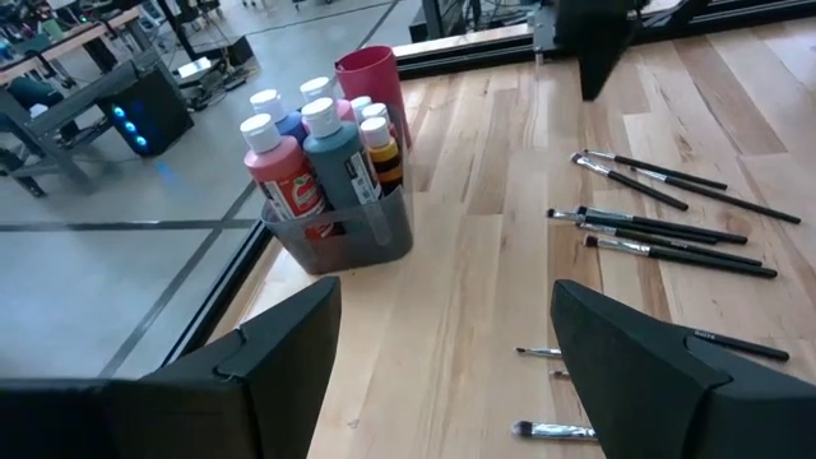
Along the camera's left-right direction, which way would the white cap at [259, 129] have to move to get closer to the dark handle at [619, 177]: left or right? right
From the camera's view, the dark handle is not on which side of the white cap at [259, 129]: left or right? left
